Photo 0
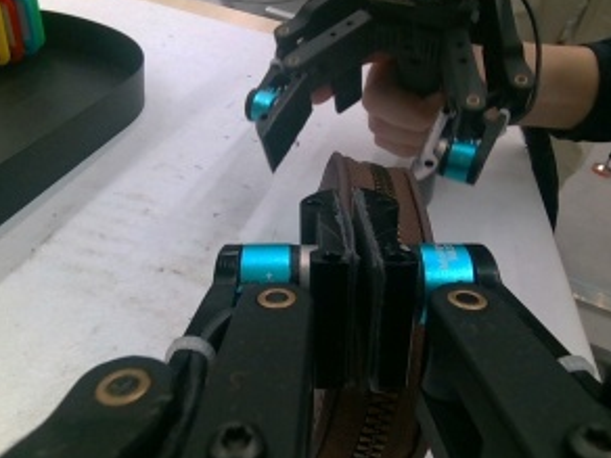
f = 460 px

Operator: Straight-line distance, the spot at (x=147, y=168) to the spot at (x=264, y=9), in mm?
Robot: About 2687 millimetres
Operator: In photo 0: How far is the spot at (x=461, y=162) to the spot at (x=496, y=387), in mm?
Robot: About 132 millimetres
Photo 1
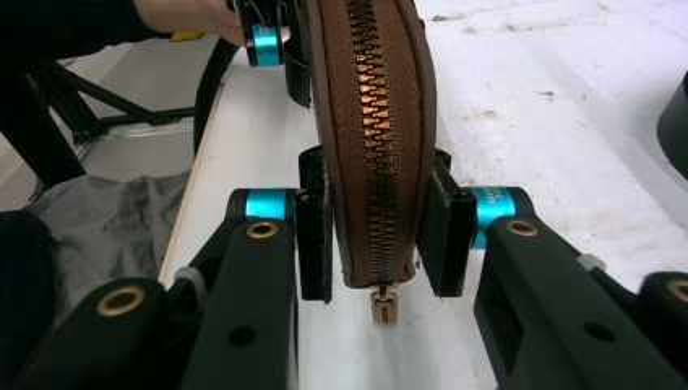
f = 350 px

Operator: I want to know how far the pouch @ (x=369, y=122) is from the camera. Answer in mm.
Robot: About 88 millimetres
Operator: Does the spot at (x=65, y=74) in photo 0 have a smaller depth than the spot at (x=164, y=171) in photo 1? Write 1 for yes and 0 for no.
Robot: 1
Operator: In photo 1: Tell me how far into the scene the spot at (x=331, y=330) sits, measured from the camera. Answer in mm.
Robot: About 158 millimetres
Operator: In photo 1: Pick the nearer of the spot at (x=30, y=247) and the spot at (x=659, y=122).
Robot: The spot at (x=659, y=122)
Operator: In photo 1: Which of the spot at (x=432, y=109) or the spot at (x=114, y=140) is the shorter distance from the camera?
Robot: The spot at (x=432, y=109)
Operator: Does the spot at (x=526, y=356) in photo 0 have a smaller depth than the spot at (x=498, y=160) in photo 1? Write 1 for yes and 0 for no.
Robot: 1
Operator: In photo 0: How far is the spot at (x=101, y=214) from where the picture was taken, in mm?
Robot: About 229 millimetres
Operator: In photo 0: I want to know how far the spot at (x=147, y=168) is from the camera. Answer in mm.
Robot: About 264 millimetres
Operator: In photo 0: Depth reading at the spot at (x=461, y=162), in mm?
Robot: About 175 millimetres
